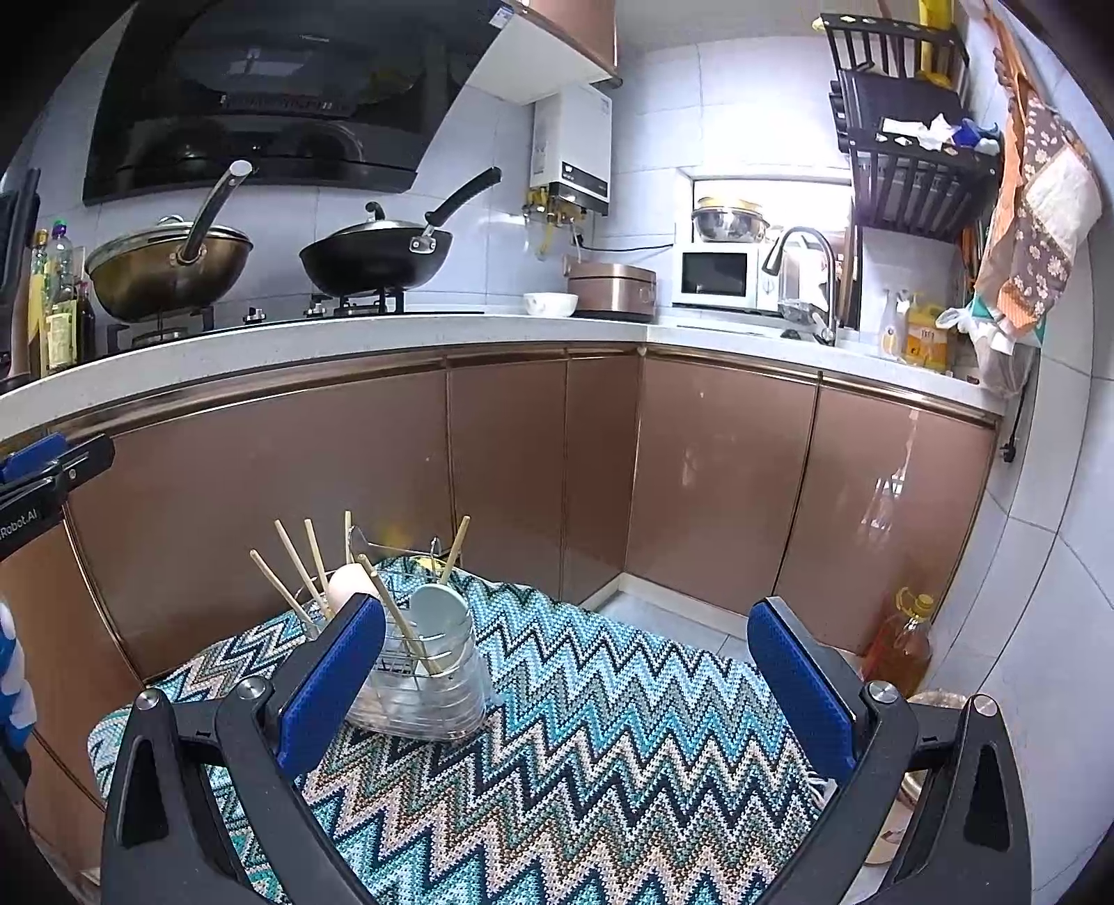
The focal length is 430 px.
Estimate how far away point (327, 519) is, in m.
0.500
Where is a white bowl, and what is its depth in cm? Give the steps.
Position in the image: (539, 303)
Endpoints: (525, 304), (576, 304)
Size in the image = 576 - 525 = 51 px
Physical size ≈ 16.3 cm
Depth = focal length × physical size / size in the image = 430 × 16.3 / 51 = 137.4 cm
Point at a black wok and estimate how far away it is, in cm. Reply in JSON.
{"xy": [373, 255], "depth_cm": 63.2}
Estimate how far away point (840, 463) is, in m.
0.809
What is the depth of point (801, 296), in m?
1.168
